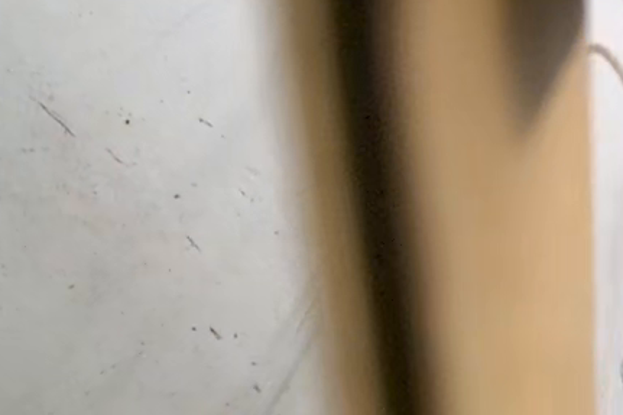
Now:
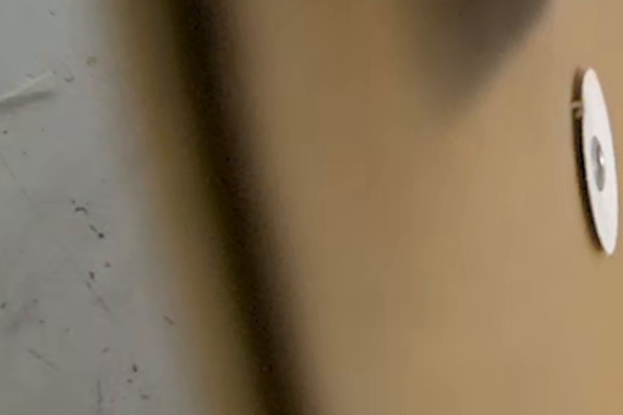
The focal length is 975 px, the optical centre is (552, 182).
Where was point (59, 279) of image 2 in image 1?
out of view
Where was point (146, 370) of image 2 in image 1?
out of view
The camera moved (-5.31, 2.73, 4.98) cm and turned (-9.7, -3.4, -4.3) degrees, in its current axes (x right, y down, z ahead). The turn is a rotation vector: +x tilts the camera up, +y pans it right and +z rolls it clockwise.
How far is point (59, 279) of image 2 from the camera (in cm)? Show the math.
Same point in image 1: out of view, so can't triangulate
Depth ≈ 19.6 cm
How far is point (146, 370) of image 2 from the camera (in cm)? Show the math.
Same point in image 1: out of view, so can't triangulate
Depth ≈ 20.1 cm
